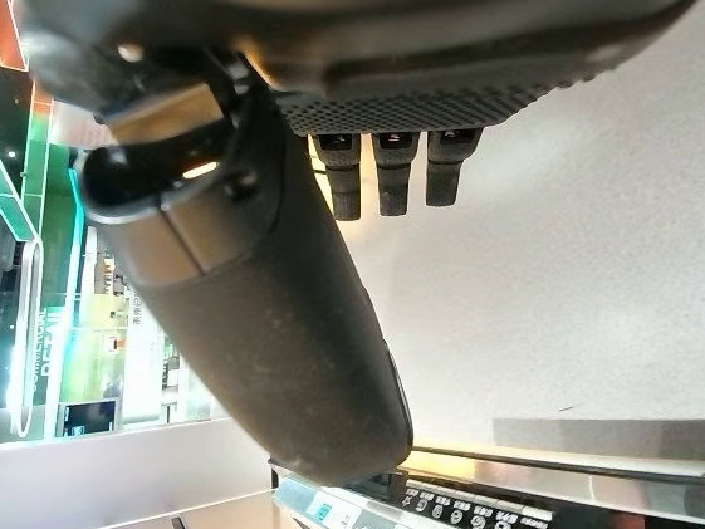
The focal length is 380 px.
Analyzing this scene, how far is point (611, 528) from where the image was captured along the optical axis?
151mm

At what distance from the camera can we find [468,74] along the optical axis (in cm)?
6.2

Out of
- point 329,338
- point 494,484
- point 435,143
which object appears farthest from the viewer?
point 494,484

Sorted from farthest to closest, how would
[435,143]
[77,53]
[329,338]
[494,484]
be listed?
1. [494,484]
2. [435,143]
3. [329,338]
4. [77,53]

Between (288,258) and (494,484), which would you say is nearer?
(288,258)

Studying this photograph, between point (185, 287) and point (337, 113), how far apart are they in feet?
0.15

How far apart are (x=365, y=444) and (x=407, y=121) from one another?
7.4 centimetres

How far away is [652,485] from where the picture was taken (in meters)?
0.15

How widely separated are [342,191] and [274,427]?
0.10 m

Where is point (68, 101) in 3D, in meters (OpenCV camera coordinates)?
(-0.040, -0.023, 0.055)

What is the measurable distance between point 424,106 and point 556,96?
0.22 m

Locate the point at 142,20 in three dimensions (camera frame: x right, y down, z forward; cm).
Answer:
(-2.6, -3.0, 5.0)

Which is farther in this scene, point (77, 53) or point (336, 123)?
point (336, 123)

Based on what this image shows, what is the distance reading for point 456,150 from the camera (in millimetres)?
133

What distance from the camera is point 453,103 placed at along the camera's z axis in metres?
0.07

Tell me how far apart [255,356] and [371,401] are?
0.03 meters

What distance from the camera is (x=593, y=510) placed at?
0.16 m

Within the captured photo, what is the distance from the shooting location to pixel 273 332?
0.218 ft

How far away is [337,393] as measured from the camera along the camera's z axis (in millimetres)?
77

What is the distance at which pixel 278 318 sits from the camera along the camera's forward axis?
0.07 metres

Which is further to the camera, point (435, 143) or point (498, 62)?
point (435, 143)

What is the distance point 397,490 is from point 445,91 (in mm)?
282

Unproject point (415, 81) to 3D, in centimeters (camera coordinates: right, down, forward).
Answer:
(1.0, -2.9, 6.1)
